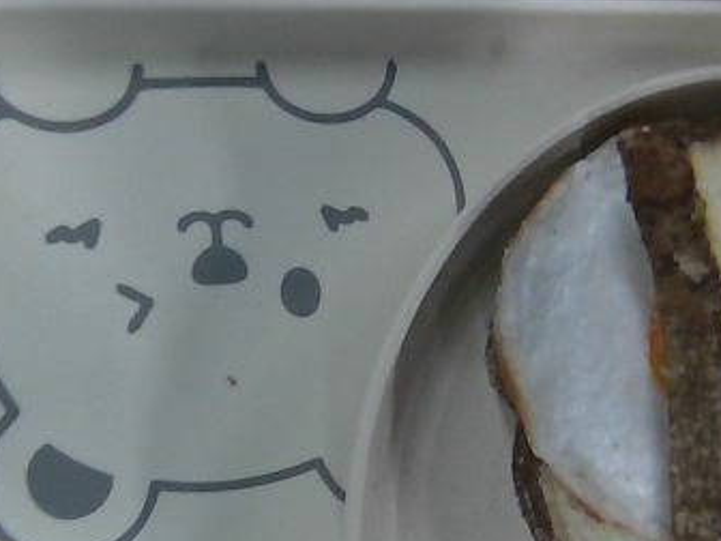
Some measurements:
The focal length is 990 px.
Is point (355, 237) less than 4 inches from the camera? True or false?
False.
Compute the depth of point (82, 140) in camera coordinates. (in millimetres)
208 millimetres.
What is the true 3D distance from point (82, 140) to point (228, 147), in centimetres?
3.1 centimetres.
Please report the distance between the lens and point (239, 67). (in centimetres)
21.8 centimetres.
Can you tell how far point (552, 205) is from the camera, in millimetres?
201 millimetres.
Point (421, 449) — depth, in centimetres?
21.9 centimetres.
